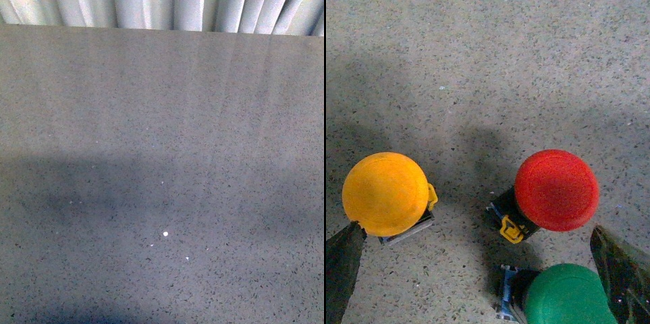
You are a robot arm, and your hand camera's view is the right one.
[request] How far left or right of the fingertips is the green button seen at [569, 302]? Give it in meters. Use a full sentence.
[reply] The left/right gap between the gripper fingers and the green button seen at [569, 302] measures 0.035 meters right.
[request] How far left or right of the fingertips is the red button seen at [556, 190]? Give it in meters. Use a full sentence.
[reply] The left/right gap between the gripper fingers and the red button seen at [556, 190] measures 0.038 meters right.
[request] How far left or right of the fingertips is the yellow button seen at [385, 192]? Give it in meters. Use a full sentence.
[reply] The left/right gap between the gripper fingers and the yellow button seen at [385, 192] measures 0.035 meters left.
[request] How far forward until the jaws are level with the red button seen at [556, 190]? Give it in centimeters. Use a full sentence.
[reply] Depth-wise, along the approach, the red button seen at [556, 190] lies in front of the fingers by 2.5 centimeters.
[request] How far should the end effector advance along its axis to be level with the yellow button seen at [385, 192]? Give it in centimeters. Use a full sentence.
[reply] Ignoring sideways offset, the yellow button seen at [385, 192] is ahead of the fingertips along the tool axis by 2.1 centimeters.
